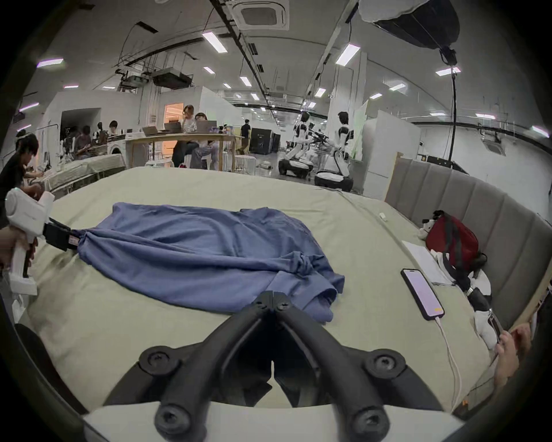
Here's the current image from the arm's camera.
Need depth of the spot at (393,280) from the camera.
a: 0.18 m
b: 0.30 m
b

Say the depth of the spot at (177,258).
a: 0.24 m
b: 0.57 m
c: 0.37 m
a

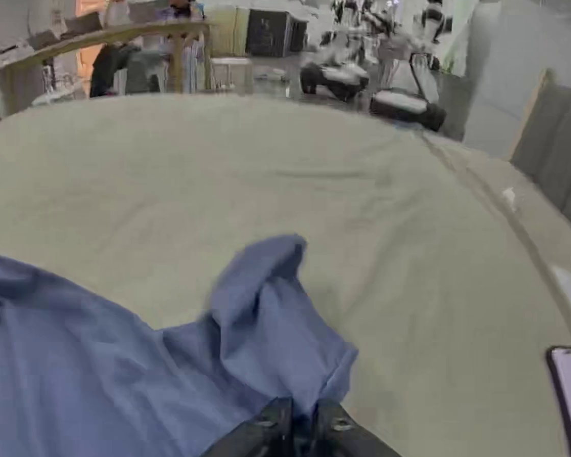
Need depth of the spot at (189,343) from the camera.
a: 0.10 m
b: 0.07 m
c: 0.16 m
c

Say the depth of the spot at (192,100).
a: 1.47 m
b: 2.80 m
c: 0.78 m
c

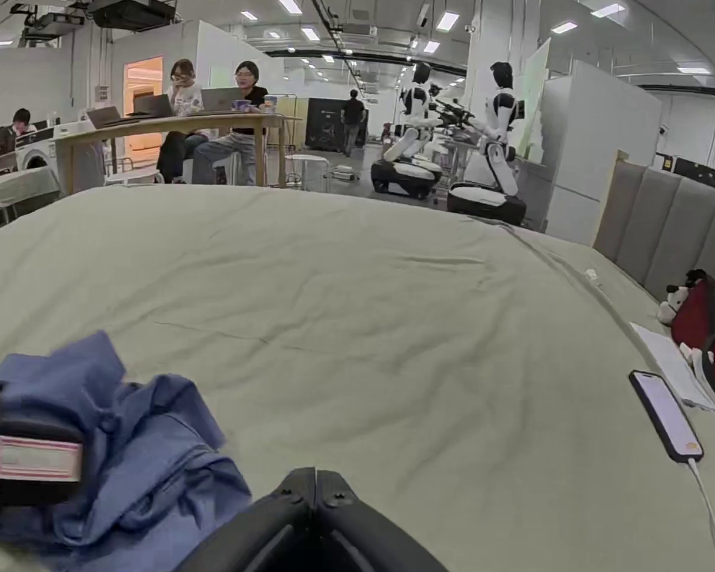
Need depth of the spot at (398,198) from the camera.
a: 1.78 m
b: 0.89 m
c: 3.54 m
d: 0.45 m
c

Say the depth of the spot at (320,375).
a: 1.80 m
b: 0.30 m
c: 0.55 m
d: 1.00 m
b

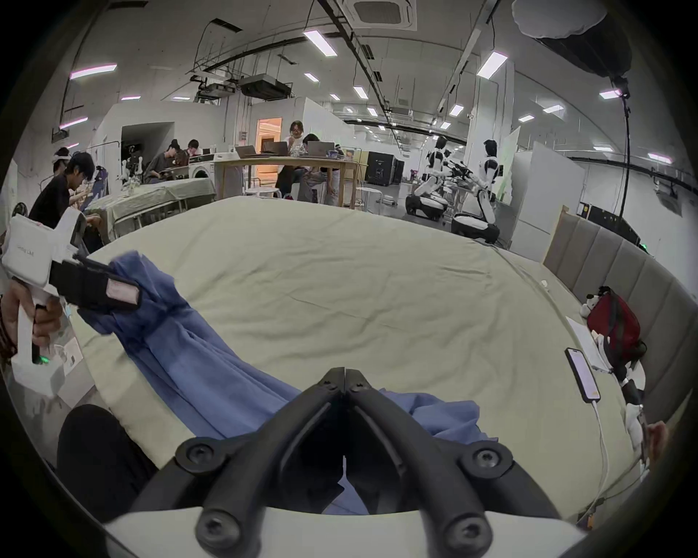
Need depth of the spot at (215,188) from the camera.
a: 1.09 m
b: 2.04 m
b

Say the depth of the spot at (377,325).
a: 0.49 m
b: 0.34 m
b

